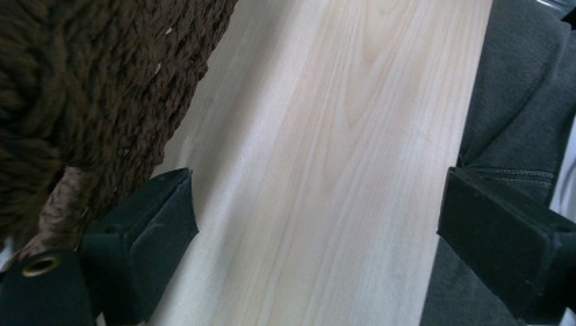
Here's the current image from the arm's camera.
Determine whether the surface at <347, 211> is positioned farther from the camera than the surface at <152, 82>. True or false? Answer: true
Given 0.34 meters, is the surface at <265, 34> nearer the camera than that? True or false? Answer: true
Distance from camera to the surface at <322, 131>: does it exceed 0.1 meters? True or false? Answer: true
